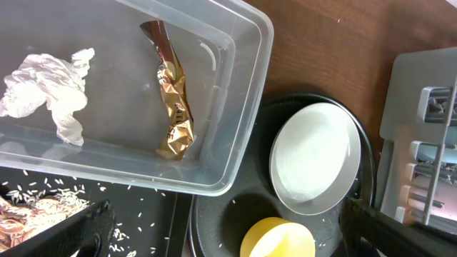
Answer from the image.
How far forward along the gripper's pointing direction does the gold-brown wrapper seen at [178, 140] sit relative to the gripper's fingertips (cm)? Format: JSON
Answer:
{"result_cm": 17}
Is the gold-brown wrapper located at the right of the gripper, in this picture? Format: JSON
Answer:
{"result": false}
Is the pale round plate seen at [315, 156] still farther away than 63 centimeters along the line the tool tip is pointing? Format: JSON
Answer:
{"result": false}
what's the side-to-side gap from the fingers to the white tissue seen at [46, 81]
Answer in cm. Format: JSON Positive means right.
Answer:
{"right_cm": -17}
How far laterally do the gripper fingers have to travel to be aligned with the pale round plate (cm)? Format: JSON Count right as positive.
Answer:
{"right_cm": 15}
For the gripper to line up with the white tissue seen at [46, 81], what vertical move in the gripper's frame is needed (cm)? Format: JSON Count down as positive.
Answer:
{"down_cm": -2}
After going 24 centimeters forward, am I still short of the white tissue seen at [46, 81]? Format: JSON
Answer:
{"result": false}
